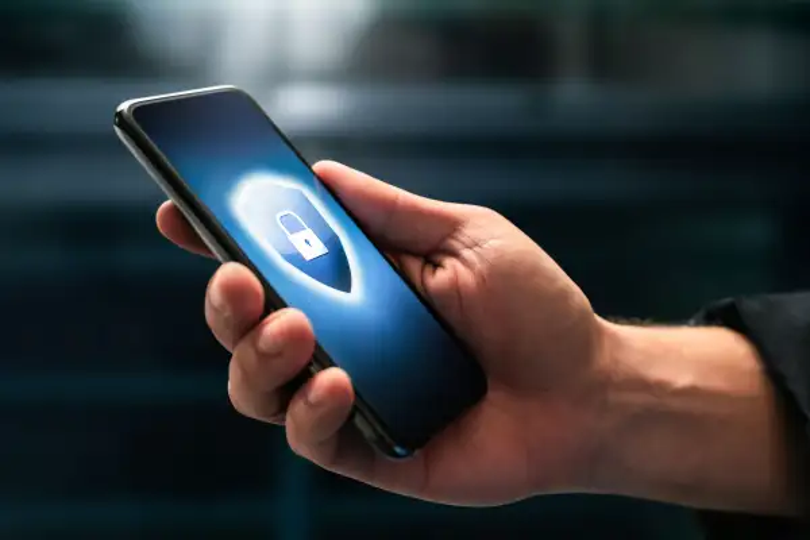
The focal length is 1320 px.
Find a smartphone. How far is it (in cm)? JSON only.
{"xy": [305, 259], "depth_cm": 42.4}
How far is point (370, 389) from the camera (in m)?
0.411
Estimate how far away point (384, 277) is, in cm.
44.2
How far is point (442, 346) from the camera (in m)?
0.438
